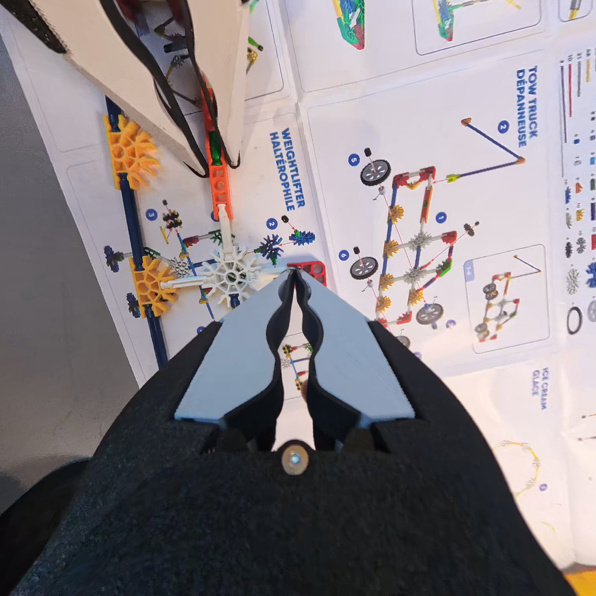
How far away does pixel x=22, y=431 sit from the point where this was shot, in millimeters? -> 172 mm
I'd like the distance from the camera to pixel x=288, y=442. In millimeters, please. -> 166 mm
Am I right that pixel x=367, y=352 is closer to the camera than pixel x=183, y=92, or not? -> yes
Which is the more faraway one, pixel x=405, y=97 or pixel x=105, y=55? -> pixel x=405, y=97
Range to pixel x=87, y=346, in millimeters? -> 164 mm
